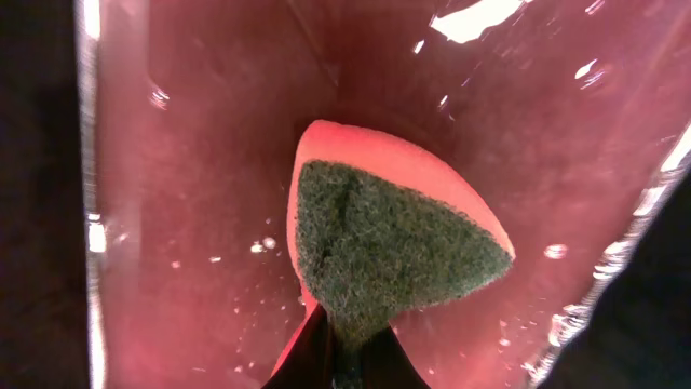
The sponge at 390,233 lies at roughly 7.7cm from the camera.
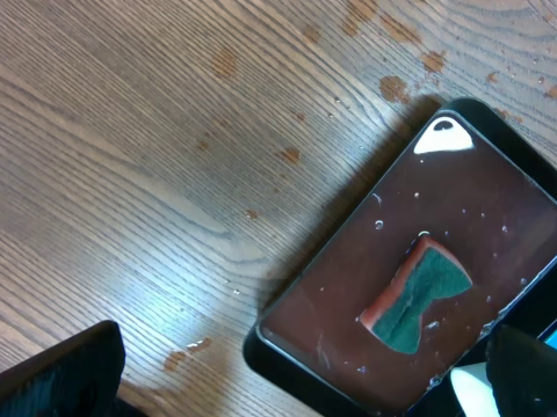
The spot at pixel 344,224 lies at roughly 31.3cm from the camera.
